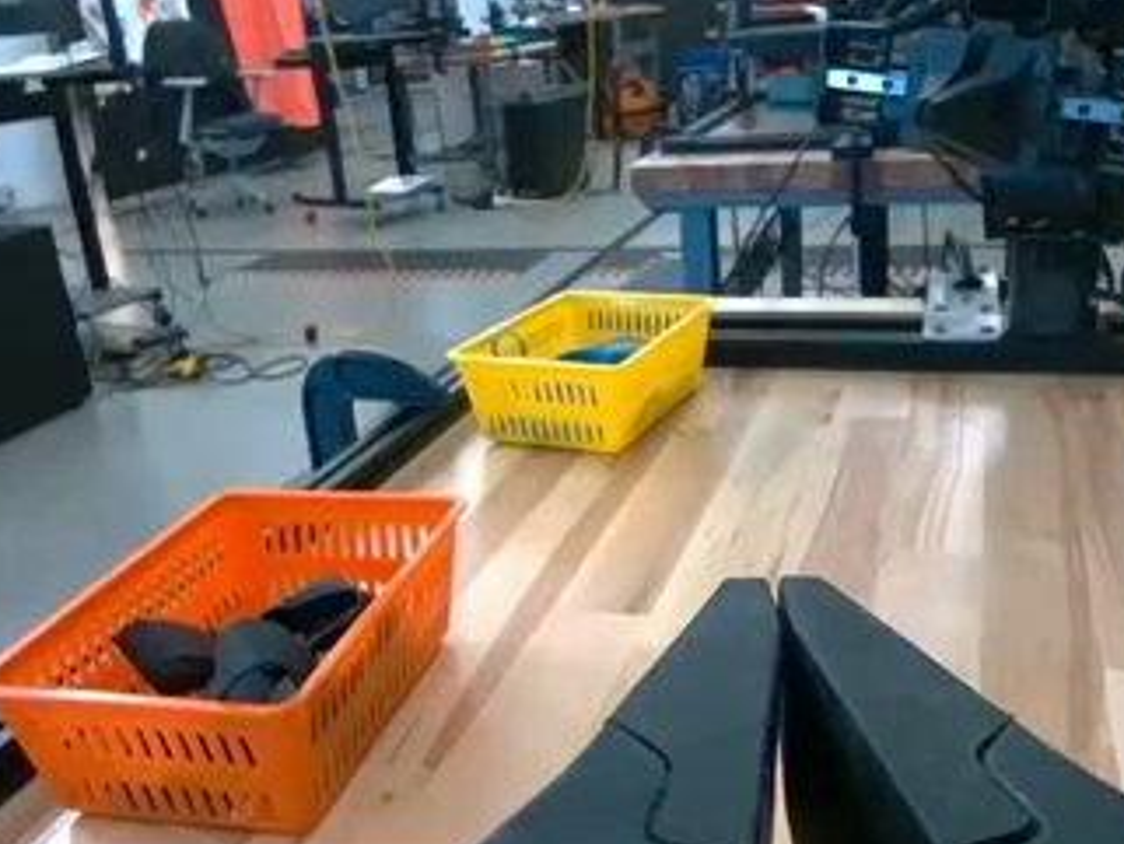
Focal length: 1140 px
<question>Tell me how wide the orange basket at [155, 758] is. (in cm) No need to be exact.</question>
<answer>about 16 cm</answer>
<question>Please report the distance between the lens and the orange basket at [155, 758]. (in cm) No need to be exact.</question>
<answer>about 34 cm</answer>
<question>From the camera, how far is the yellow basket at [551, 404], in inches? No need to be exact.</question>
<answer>about 25 in</answer>
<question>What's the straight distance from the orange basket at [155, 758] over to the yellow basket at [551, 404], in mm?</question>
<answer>about 330 mm</answer>
